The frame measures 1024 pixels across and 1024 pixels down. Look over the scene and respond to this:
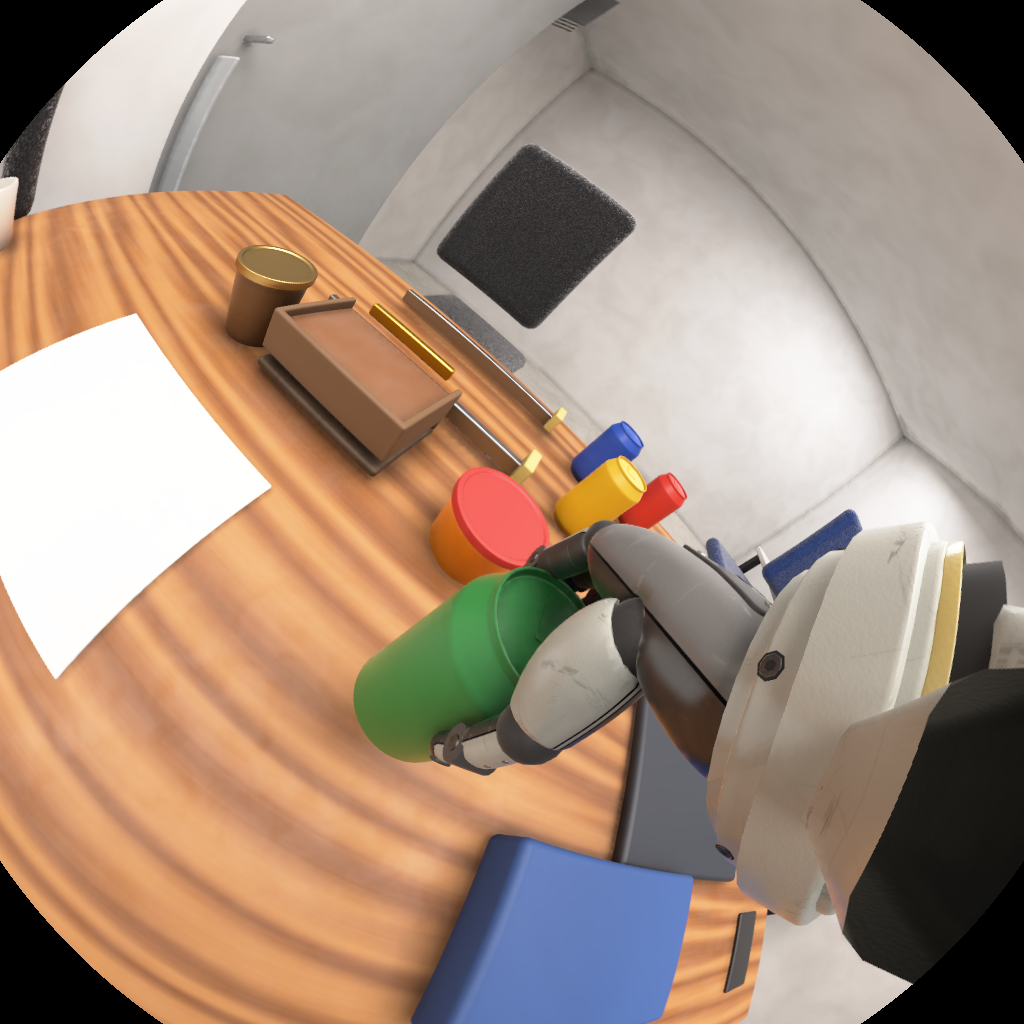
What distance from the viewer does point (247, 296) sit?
256 mm

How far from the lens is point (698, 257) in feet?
7.631

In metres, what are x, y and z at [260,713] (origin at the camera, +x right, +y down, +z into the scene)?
(-0.150, 0.120, 0.165)

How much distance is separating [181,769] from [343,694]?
0.401 feet

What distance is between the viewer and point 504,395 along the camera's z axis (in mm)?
624

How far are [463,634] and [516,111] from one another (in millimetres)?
3681

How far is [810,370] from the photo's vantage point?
244.7cm

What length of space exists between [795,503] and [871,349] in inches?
70.38

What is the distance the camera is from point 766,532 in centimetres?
338.2

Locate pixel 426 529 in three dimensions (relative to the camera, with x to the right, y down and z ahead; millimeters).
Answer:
(-80, 16, 342)

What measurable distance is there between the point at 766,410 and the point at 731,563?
6.245ft

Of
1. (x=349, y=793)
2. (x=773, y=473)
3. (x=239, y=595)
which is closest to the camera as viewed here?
(x=349, y=793)

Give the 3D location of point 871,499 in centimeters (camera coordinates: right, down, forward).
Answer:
(341.2, -11.9, 237.6)

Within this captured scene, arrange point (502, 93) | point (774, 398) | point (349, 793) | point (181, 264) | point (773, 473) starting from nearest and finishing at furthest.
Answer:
point (349, 793) → point (181, 264) → point (502, 93) → point (774, 398) → point (773, 473)

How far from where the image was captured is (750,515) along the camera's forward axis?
11.010 ft

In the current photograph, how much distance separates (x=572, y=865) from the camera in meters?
0.176

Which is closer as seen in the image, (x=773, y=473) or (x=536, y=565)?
(x=536, y=565)

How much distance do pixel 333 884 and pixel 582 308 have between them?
3471 mm

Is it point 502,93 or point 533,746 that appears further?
point 502,93

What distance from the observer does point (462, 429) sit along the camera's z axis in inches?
17.51

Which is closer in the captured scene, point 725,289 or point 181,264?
point 181,264

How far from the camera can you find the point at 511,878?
153mm

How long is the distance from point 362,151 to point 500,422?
5.113 ft
